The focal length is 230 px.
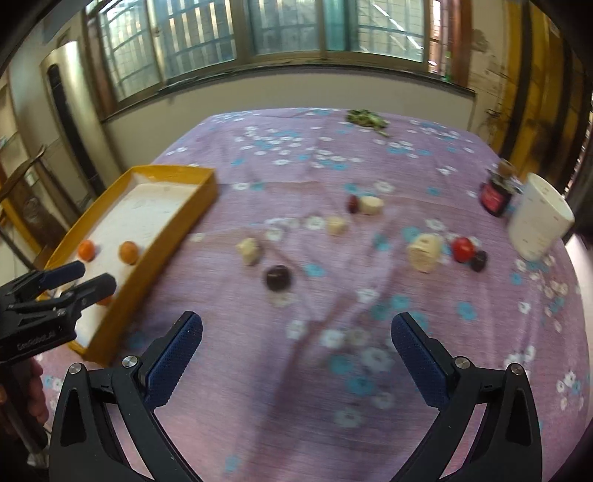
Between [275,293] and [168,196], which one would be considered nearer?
[275,293]

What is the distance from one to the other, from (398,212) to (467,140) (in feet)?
1.509

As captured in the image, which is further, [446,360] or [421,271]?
[421,271]

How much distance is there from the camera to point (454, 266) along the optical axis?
0.216 m

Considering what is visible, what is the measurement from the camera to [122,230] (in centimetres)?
29.5

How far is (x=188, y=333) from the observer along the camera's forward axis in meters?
0.090

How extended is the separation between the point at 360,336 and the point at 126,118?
2018 millimetres

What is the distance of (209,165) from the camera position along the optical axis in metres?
0.405

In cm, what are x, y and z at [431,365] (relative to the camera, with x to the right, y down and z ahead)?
(5.0, 4.3, 6.4)

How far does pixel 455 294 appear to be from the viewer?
194mm

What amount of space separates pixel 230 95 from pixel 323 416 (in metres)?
1.459

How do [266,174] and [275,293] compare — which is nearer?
[275,293]

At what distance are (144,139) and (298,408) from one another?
76.30 inches

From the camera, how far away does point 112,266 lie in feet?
0.816

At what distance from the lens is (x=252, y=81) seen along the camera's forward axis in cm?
101.7

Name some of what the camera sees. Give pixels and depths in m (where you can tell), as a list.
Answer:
- dark plum (278, 278): 0.209 m
- white cup (537, 219)
- red fruit (463, 249): 0.207 m
- red-labelled jar (495, 196)
- green sprig (365, 116): 0.475 m
- yellow-rimmed tray (174, 171): 0.338 m

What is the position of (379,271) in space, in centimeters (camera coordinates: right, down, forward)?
(8.6, 2.4, 22.0)

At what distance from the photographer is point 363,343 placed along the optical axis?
0.178 meters
